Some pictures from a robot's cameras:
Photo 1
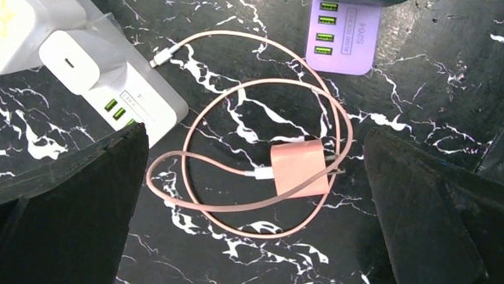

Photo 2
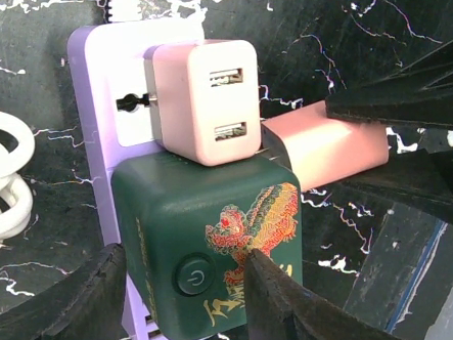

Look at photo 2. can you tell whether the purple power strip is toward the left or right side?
Left.

